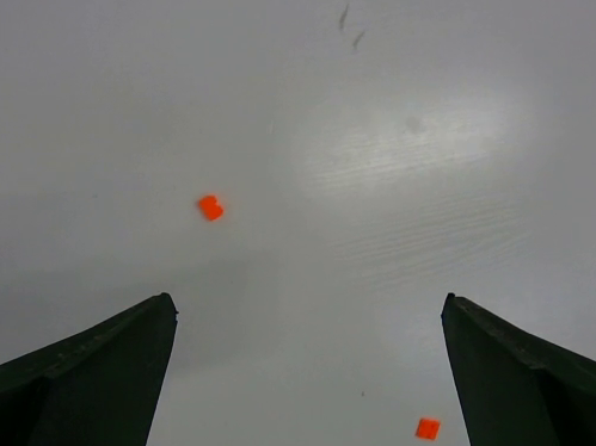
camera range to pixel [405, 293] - 0.348 m
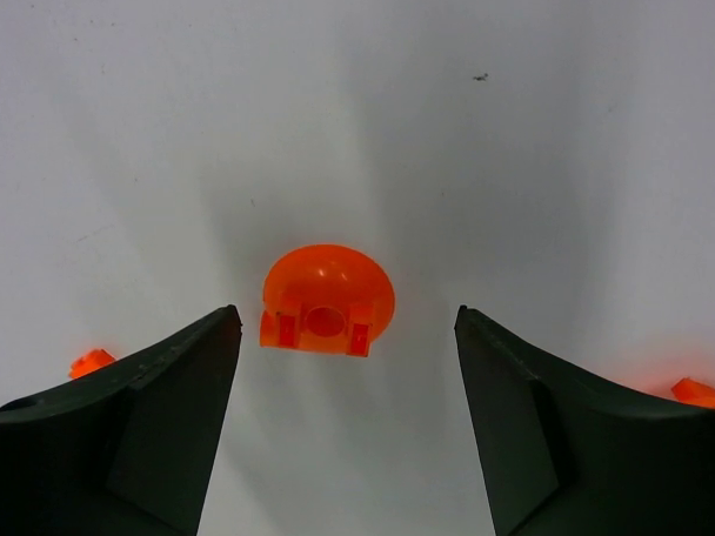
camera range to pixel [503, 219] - 0.146 m
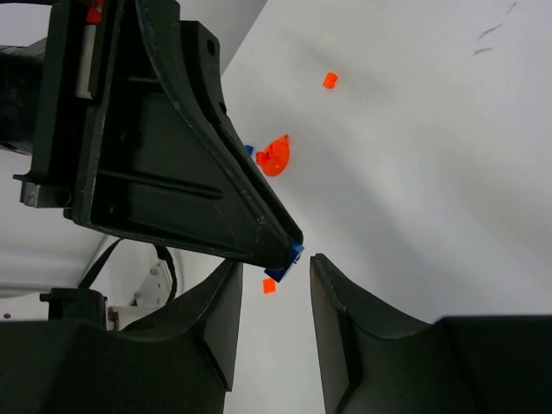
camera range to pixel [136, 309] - 0.485 m
